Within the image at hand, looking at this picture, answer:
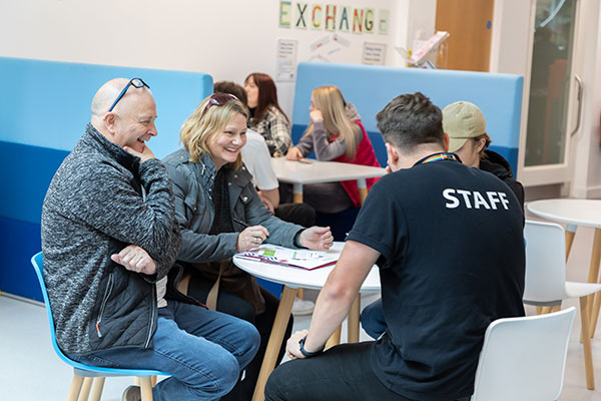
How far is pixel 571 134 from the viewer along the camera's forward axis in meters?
8.70

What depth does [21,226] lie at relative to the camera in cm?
425

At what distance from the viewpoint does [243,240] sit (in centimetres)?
270

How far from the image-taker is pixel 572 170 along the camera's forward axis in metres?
8.80

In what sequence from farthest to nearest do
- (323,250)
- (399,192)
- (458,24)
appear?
(458,24) > (323,250) > (399,192)

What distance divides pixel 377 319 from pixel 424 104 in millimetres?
1074

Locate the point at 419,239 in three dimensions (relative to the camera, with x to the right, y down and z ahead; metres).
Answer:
(0.28, 0.09, 1.81)

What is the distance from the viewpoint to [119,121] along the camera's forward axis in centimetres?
221

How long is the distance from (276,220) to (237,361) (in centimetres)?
67

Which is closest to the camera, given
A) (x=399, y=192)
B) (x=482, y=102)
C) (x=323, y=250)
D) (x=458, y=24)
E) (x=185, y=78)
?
(x=399, y=192)

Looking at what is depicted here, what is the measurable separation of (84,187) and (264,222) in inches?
38.9

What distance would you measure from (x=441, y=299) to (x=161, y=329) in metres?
0.84

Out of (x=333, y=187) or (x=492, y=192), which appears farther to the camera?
(x=333, y=187)

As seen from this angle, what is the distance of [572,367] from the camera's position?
3.61 meters

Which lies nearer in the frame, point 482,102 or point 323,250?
point 323,250

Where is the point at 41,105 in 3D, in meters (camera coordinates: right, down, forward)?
(-1.41, -0.51, 4.18)

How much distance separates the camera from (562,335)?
199cm

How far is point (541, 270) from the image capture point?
3.24 metres

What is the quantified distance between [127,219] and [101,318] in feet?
0.91

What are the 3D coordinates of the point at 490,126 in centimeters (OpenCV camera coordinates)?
(115, -44, 463)

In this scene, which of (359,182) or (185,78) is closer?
(185,78)

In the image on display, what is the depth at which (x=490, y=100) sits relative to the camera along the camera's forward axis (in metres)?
4.64

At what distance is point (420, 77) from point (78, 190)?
338 cm
